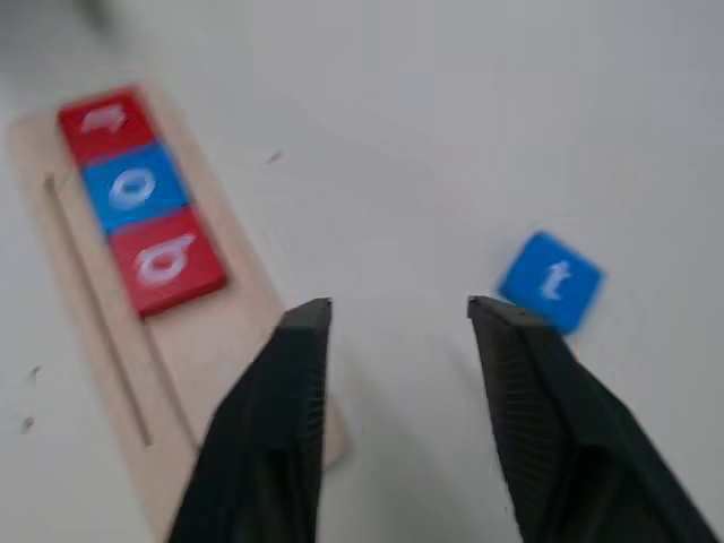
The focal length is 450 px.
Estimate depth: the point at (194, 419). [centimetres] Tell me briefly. From the lens, the point at (194, 419) is about 14.8 centimetres away.
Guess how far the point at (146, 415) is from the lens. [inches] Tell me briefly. The point at (146, 415) lies at roughly 5.8 inches from the camera.
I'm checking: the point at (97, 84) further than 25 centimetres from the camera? Nope.
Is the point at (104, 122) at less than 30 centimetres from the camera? Yep.
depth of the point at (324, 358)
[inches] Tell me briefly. The distance between the lens and the point at (324, 358) is 3.4 inches.
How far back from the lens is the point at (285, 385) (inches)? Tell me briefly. In camera coordinates, the point at (285, 385) has a depth of 2.7 inches.
